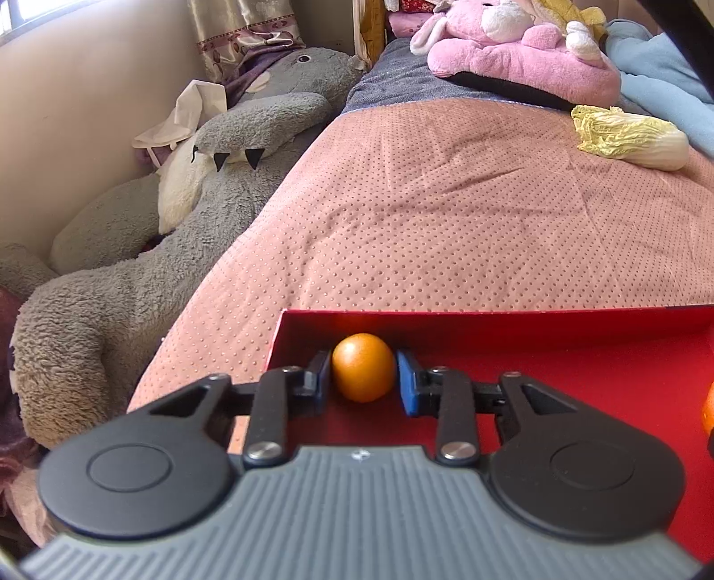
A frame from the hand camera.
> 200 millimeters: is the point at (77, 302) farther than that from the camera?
yes
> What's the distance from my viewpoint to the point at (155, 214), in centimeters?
Close to 71.7 centimeters.
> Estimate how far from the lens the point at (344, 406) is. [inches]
That's 6.2 inches.
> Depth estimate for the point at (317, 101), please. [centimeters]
About 77.0 centimeters.
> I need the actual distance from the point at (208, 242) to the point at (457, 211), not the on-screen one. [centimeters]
Just about 49.5 centimeters.
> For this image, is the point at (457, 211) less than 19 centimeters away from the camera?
no
